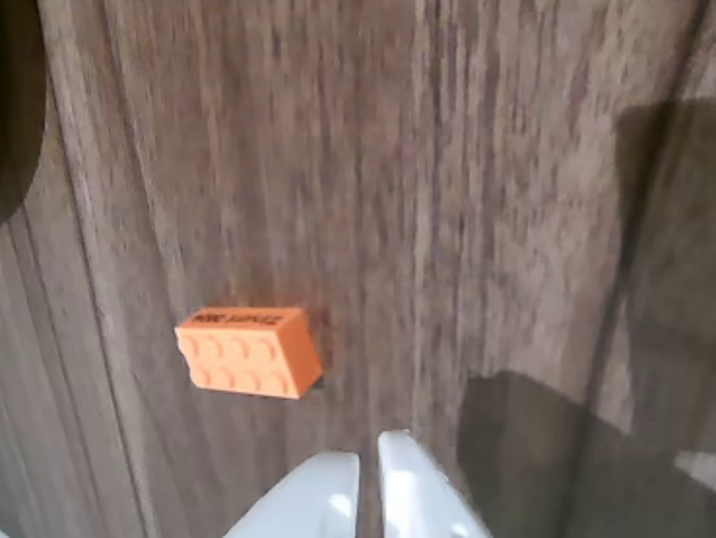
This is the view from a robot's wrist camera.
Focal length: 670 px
How wide does the hand have to open to take the block near 249,350? [centimeters]

2.0 centimetres

I want to know how far the block near 249,350 is from the camera. [centimeters]

15.6 centimetres

